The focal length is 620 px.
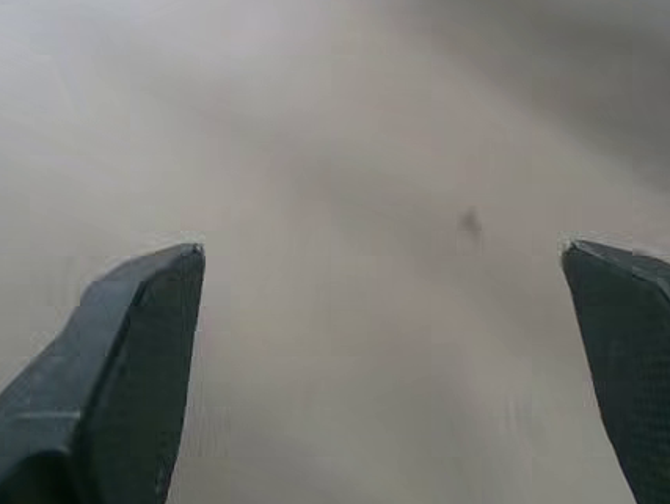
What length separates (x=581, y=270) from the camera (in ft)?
0.319

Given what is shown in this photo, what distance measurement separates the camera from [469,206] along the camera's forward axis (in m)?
0.181

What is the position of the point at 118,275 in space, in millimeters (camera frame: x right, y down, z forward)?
(-28, 3, 80)

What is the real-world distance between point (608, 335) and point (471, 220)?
92 millimetres

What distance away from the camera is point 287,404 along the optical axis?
12.3 cm

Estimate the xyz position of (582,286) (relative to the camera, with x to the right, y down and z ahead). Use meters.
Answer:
(0.038, 0.005, 0.097)

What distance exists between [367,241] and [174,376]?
0.094 m

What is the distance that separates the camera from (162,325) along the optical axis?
0.252 ft

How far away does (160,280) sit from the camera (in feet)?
0.254

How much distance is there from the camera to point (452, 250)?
16.8cm

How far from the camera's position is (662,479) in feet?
0.240

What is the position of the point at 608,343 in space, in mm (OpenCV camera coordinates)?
(38, 13, 88)

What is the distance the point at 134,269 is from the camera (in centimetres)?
8.2

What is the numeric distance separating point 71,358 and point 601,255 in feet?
0.237

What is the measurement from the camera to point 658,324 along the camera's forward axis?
0.073m
